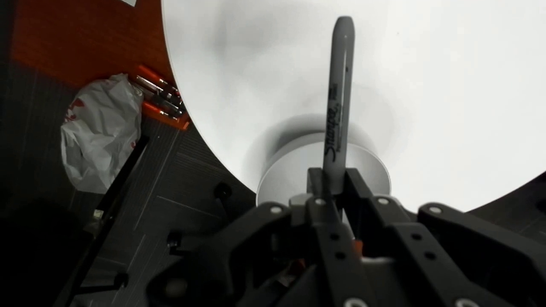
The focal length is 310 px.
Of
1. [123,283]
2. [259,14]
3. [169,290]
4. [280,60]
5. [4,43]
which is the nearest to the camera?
[169,290]

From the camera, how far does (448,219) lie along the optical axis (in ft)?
0.372

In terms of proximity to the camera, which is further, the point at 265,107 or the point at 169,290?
the point at 265,107

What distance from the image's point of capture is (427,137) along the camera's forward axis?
0.432 meters

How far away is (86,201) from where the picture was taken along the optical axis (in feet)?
4.513

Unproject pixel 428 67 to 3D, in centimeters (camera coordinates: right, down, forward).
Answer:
(18.6, -10.6, 38.2)

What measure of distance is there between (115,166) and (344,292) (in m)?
1.143

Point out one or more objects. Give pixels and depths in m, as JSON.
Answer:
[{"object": "floor", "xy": [179, 181], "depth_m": 1.357}, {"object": "bag", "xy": [103, 136], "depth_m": 0.936}, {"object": "pen", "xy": [339, 85], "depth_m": 0.150}]

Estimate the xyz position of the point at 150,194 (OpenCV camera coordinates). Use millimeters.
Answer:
(-552, 175, 1383)

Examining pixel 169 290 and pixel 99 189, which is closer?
pixel 169 290

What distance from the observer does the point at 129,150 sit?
43.69 inches

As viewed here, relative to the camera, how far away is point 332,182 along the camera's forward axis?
15.9 centimetres

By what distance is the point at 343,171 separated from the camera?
159mm

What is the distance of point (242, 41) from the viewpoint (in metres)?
0.354

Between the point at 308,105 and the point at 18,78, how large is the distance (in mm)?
1172

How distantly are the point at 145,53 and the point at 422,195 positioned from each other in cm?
97.7

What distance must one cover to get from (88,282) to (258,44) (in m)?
1.823

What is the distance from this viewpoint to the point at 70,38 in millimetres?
1026
